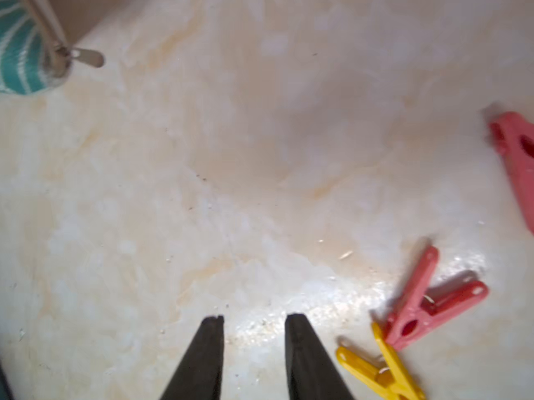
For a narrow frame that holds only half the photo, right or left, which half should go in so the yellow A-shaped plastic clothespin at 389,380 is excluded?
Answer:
Left
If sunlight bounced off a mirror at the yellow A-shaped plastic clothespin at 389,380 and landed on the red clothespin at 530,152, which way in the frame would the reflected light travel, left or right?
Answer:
Right
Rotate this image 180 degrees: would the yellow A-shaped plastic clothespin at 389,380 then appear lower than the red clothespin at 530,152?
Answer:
No
